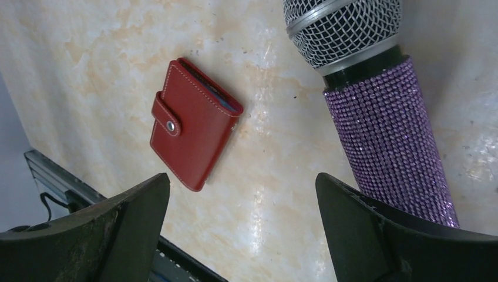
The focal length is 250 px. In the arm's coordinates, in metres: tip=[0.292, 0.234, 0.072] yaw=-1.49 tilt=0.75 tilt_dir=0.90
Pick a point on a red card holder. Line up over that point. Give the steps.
Red card holder: at (196, 111)
Spot straight below the gripper: (285, 146)
Gap right in the image ≈ -0.073 m
Gap up in the image ≈ 0.020 m
Image right, in the arm's axes = (cos(yaw), sin(yaw)) = (cos(-1.49), sin(-1.49)) = (0.081, -0.997)
Image up, in the arm's axes = (-sin(yaw), cos(yaw)) = (0.997, 0.081)
Move = gap right * image right + gap up * image up = -0.073 * (0.081, -0.997) + 0.020 * (0.997, 0.081) = (0.014, 0.074) m
New position = tip + move = (0.292, 0.234) + (0.014, 0.074) = (0.306, 0.308) m
Length of the move = sqrt(0.014^2 + 0.074^2) = 0.075 m
Lined up to begin with (within 0.02 m)? 0.075 >= 0.02, so no
